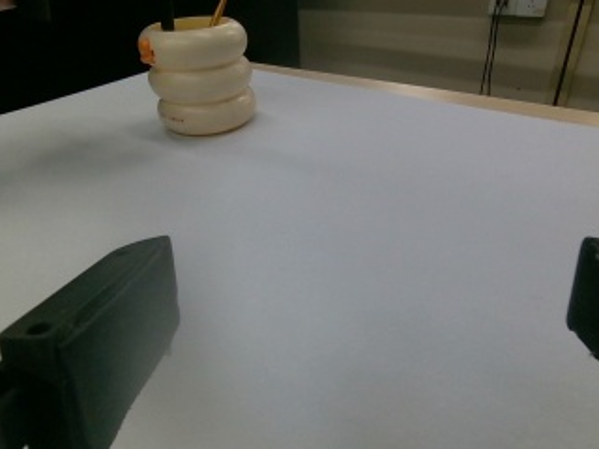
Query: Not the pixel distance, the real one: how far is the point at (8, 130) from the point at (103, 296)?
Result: Estimated: 53.6 centimetres.
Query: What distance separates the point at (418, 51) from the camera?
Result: Maybe 146.9 centimetres.
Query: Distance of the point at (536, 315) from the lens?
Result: I'd estimate 19.2 centimetres.
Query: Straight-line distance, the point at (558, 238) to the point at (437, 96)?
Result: approx 33.5 centimetres
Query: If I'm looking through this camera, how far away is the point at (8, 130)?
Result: Close to 49.5 centimetres.
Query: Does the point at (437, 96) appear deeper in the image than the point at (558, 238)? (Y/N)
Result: Y.
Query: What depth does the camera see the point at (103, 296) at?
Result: Maybe 6.9 centimetres.
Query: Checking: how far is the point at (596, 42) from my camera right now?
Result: Around 115.2 centimetres.
